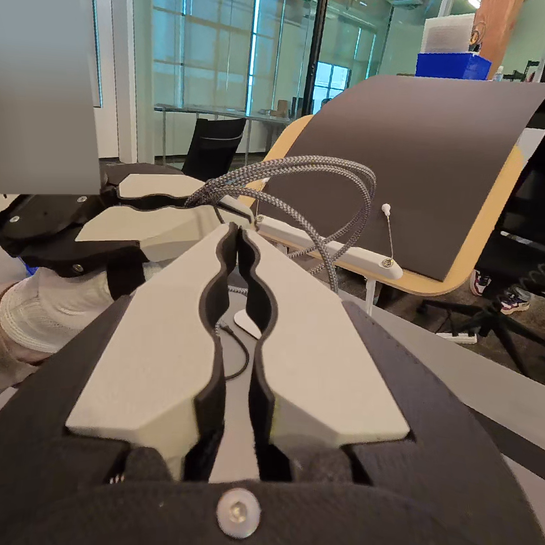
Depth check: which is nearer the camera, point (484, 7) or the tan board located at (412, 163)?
the tan board located at (412, 163)
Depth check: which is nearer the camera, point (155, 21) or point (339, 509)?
point (339, 509)
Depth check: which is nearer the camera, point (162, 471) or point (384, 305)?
point (162, 471)
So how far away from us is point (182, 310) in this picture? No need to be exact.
9 centimetres
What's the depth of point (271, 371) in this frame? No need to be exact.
8 centimetres
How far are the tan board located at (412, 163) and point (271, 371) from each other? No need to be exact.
49 centimetres
